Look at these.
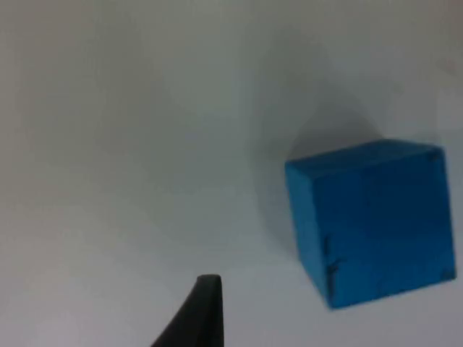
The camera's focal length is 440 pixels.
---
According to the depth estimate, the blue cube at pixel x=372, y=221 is 159 mm from the camera.
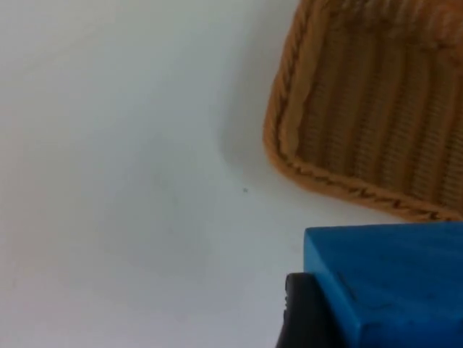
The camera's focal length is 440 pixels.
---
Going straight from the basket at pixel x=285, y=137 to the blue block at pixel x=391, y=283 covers 214 mm.
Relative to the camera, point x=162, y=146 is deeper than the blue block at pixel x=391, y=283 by 265 mm.
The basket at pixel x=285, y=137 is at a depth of 303 mm.
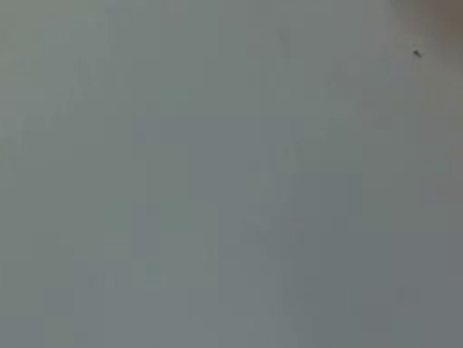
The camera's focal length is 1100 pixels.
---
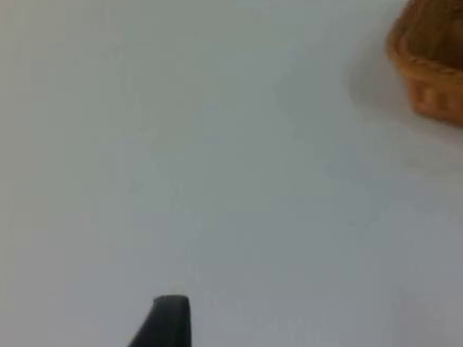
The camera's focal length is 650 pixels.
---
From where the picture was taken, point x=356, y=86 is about 608 mm away.
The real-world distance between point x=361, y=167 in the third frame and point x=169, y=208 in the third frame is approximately 77 mm.
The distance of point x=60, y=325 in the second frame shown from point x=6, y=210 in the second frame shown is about 96 mm.
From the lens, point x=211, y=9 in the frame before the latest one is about 458 mm away.
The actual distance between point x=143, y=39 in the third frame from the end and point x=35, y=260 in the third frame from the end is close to 198 mm.
